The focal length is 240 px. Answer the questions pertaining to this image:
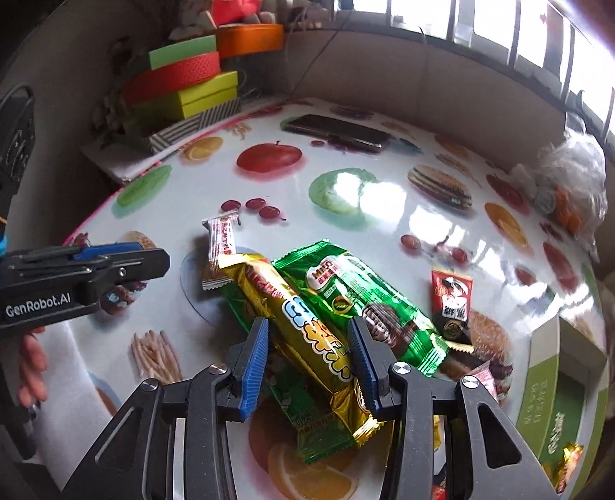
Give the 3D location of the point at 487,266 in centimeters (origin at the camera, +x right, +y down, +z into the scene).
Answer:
(17.6, 0.5, 18.2)

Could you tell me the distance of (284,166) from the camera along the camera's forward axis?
0.268 m

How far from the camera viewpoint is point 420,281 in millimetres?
173

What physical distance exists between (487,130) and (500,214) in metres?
0.252

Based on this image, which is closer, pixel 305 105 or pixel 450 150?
pixel 450 150

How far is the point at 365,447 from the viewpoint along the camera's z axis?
10.3 centimetres

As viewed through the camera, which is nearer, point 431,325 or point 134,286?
point 431,325

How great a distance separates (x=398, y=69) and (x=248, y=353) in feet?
1.854

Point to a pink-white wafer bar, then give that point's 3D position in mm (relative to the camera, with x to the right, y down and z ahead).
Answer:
[221,245], at (-63, -12, 170)

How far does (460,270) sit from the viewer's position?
17.9cm

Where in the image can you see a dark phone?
[339,131]

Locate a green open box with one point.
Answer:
(554, 403)

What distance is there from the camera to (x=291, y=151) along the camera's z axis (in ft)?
0.961

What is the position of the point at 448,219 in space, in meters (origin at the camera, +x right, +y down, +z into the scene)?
(0.153, -0.045, 0.219)

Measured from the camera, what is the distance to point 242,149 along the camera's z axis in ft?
0.985

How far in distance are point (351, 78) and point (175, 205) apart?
470 millimetres

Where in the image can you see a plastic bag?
[569, 180]

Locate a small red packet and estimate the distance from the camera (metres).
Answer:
[451, 300], 0.147 metres

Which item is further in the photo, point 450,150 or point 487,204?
point 450,150

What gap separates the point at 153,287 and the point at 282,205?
0.141 metres

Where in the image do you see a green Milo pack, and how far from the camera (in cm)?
[346, 285], 14.9 cm

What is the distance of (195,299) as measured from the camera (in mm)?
162

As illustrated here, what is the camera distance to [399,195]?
240 millimetres
